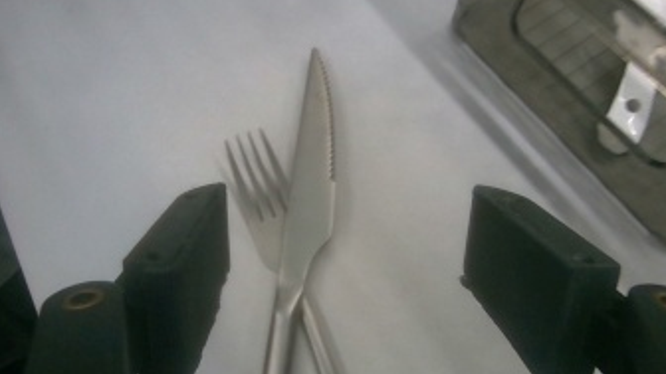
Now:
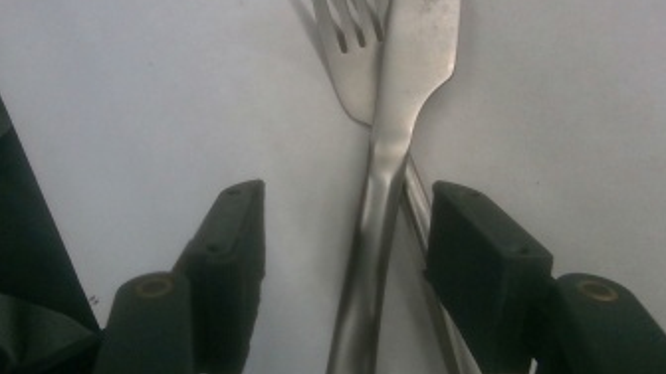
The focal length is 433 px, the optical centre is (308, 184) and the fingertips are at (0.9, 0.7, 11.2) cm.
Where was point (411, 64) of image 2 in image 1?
[306, 225]
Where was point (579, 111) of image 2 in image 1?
[421, 257]
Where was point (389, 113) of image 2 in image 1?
[291, 259]
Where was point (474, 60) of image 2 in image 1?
[349, 222]
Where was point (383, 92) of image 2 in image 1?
[287, 246]
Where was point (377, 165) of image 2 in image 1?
[282, 298]
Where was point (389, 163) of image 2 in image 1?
[290, 298]
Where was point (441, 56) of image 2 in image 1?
[325, 219]
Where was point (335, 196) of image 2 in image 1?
[256, 325]
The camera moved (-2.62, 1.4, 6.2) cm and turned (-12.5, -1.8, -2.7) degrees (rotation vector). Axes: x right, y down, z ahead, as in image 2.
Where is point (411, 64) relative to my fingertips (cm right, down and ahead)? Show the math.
In image 1: (306, 225)
Lens distortion: small
With the camera's turn undone = (306, 225) rotated by (12.5, 1.8, 2.7) degrees = (320, 130)
Shift in x = 320 - 411 = -91 px
Pixels from centre = 320 - 308 = 12 px
Depth = (focal length × move right - pixels from centre × move ahead) / shift = (433 × (-2.62) - 12 × 6.2) / (-91) = (-1134.46 - 74.4) / (-91) = -1208.86 / (-91) = 13.3 cm
Right of the camera = (x - centre x) × depth / focal length = (411 - 308) × 13.3 / 433 = 3.2 cm
Down from the camera = (y - centre y) × depth / focal length = (64 - 184) × 13.3 / 433 = -3.7 cm
Offset = (right, down, depth) - fingertips = (3.2, -3.7, 13.3) - (0.9, 0.7, 11.2) = (2.3, -4.4, 2.1) cm
Would the fingertips close on that exact spot? no
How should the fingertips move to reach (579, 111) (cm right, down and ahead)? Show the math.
In image 1: (421, 257)
Lens distortion: small
With the camera's turn undone = (421, 257) rotated by (12.5, 1.8, 2.7) degrees = (433, 168)
Shift in x = 433 - 579 = -146 px
Pixels from centre = 433 - 308 = 125 px
Depth = (focal length × move right - pixels from centre × move ahead) / shift = (433 × (-2.62) - 125 × 6.2) / (-146) = (-1134.46 - 775) / (-146) = -1909.46 / (-146) = 13.1 cm
Right of the camera = (x - centre x) × depth / focal length = (579 - 308) × 13.1 / 433 = 8.2 cm
Down from the camera = (y - centre y) × depth / focal length = (111 - 184) × 13.1 / 433 = -2.2 cm
Offset = (right, down, depth) - fingertips = (8.2, -2.2, 13.1) - (0.9, 0.7, 11.2) = (7.3, -2.9, 1.9) cm
Would the fingertips close on that exact spot? no
